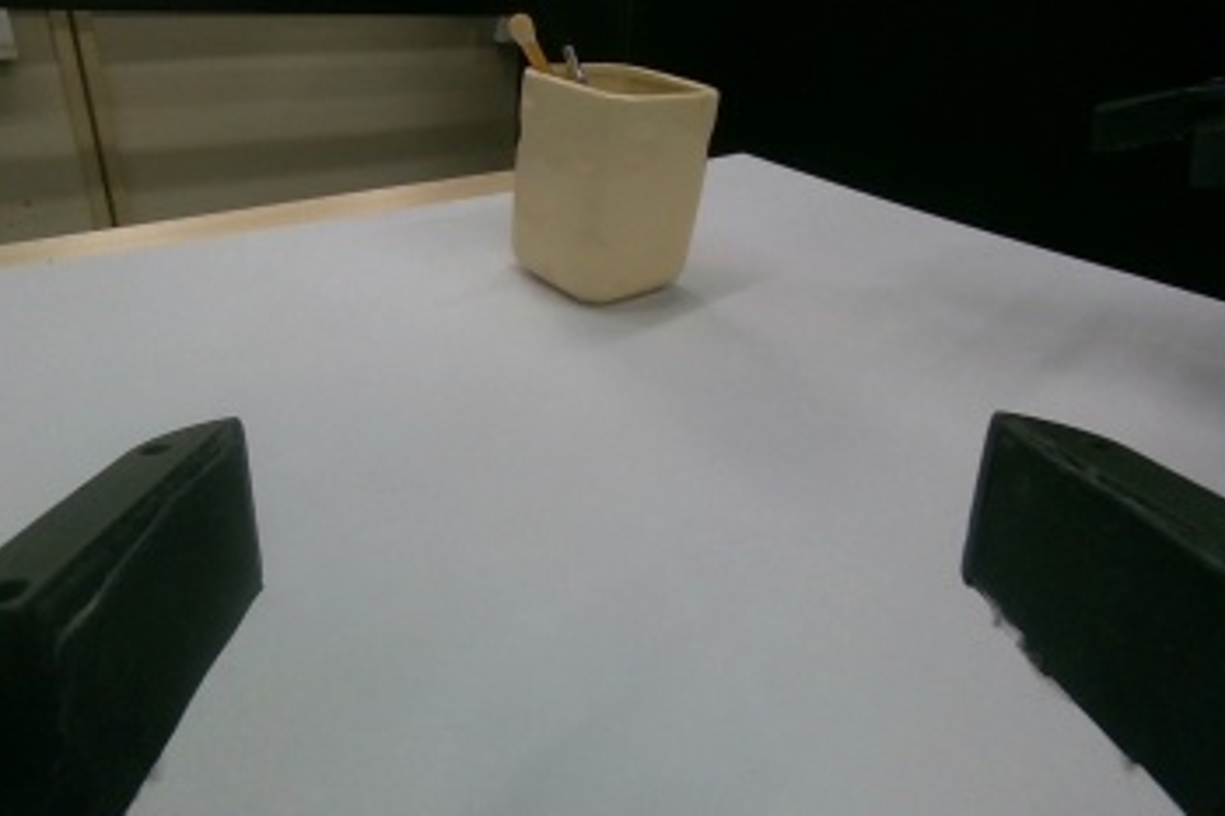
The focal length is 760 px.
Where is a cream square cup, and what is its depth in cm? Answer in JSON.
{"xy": [614, 134], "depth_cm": 35.9}
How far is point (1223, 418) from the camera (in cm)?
37.2
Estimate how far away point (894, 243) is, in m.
0.55
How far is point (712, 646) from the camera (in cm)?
22.3
